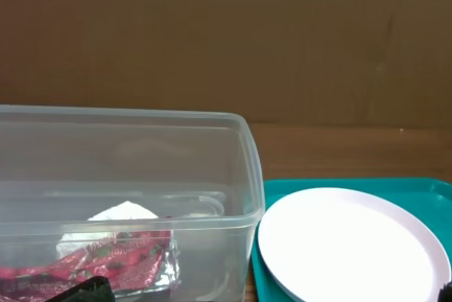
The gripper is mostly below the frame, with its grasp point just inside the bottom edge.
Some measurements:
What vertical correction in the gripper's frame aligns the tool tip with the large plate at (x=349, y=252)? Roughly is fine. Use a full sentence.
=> For the arm to point straight at the large plate at (x=349, y=252), its up/down shift in the gripper's frame is 15 centimetres down.
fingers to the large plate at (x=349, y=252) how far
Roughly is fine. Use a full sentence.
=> The distance separating the large plate at (x=349, y=252) from the fingertips is 26 centimetres.
